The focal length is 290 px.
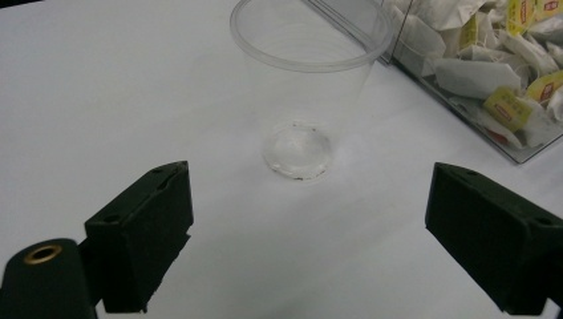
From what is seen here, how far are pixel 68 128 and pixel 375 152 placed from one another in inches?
8.79

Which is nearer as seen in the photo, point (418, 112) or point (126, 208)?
point (126, 208)

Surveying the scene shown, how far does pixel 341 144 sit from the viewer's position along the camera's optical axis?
207 mm

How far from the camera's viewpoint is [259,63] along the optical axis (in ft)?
0.370

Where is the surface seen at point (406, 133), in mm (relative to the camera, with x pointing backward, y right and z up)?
(-214, 93, 20)

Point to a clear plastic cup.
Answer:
(310,85)

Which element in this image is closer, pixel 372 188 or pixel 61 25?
pixel 372 188

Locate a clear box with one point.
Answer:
[465,73]

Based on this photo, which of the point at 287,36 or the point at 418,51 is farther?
the point at 418,51

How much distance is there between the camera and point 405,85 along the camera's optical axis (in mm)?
245

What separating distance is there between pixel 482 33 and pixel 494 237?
18.4 centimetres

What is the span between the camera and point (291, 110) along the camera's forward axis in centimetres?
13.1

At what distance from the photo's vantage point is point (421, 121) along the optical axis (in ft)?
0.726

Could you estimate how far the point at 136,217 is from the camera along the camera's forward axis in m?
0.065

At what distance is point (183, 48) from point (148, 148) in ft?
0.388

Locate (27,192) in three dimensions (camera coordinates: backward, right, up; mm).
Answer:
(-179, -159, -20)

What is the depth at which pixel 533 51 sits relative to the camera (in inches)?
7.12

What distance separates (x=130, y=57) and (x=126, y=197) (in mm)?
236

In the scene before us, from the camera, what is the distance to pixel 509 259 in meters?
0.064
